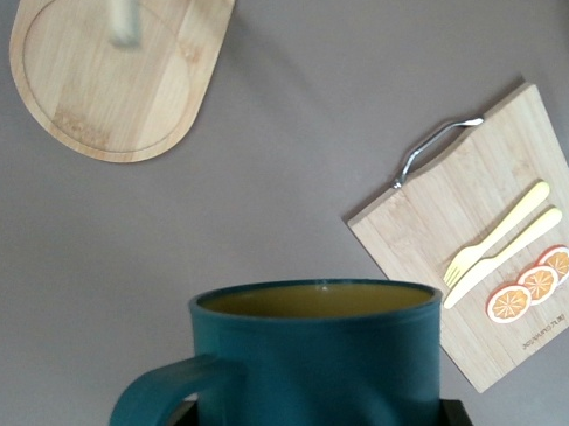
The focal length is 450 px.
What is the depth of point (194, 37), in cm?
36.2
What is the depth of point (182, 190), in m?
0.418
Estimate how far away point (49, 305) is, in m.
0.425
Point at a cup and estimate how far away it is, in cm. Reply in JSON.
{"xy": [313, 375], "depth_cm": 10.7}
